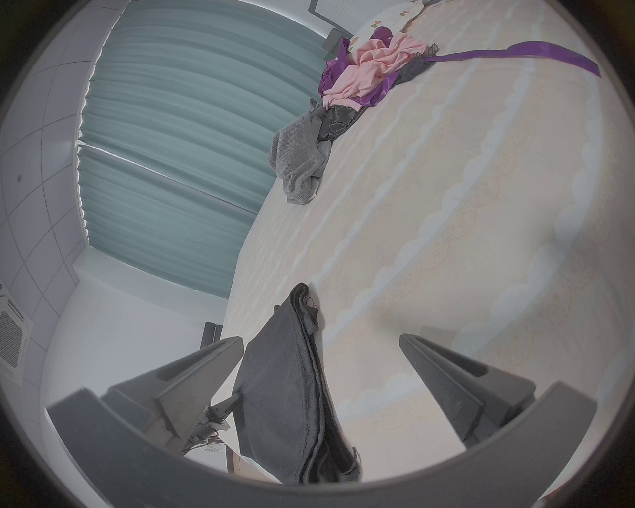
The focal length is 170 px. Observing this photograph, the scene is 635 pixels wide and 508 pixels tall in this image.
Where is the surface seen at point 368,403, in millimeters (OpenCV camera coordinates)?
(39, 114, 103)

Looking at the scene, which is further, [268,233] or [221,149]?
[221,149]

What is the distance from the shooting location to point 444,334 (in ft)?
0.27

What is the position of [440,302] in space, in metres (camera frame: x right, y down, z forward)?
(0.078, 0.031, 0.093)

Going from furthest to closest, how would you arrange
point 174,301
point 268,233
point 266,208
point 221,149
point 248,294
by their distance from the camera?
point 174,301
point 221,149
point 266,208
point 268,233
point 248,294

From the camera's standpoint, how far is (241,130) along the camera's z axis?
1162mm

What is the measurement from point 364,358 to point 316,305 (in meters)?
0.09

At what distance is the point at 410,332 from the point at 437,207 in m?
0.10

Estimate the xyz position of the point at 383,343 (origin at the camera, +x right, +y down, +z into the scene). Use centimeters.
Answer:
(5.0, 6.7, 11.7)

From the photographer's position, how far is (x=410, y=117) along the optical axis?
0.539 feet

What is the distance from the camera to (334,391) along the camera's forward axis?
13.4cm

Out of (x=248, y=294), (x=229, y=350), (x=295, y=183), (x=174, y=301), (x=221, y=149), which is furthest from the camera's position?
(x=174, y=301)

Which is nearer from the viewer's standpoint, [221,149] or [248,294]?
[248,294]

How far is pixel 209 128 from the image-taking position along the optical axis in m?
1.08

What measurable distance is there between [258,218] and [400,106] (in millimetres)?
1201

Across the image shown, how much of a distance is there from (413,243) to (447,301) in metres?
0.05

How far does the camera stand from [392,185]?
0.537 ft

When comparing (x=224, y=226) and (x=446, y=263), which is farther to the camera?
(x=224, y=226)

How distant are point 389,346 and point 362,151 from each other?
26.4 cm

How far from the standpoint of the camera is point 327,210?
27.1 centimetres

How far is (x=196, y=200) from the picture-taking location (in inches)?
57.73

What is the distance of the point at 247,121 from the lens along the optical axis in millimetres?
1124

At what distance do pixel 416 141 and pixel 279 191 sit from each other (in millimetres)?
701
